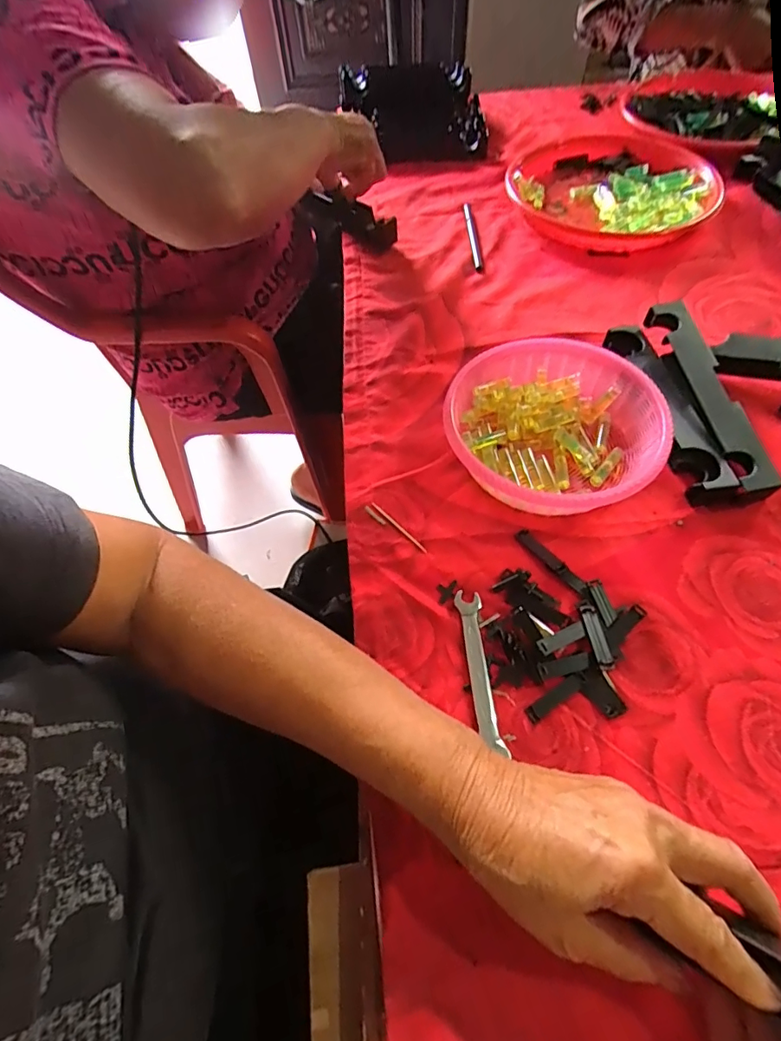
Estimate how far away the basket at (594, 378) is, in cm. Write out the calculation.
Opposite edges: (443, 426), (674, 428)
True size: about 19.2 cm
Apparent size = sqrt((674 - 443)^2 + (428 - 426)^2) = 231 px
Focal length: about 490 px
Depth = focal length * true size / apparent size = 490 * 19.2 / 231 = 40.7 cm
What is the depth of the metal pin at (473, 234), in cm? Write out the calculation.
Opposite edges: (466, 203), (480, 274)
True size: about 8.9 cm
Apparent size = sqrt((480 - 466)^2 + (274 - 203)^2) = 72 px
Depth = focal length * true size / apparent size = 490 * 8.9 / 72 = 60.6 cm
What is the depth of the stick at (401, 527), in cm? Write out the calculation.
Opposite edges: (373, 504), (426, 552)
True size: about 5.6 cm
Apparent size = sqrt((426 - 373)^2 + (552 - 504)^2) = 72 px
Depth = focal length * true size / apparent size = 490 * 5.6 / 72 = 38.1 cm
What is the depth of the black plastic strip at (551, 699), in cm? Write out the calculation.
Opposite edges: (528, 718), (580, 678)
True size: about 4.3 cm
Apparent size = sqrt((580 - 528)^2 + (718 - 678)^2) = 66 px
Depth = focal length * true size / apparent size = 490 * 4.3 / 66 = 31.9 cm
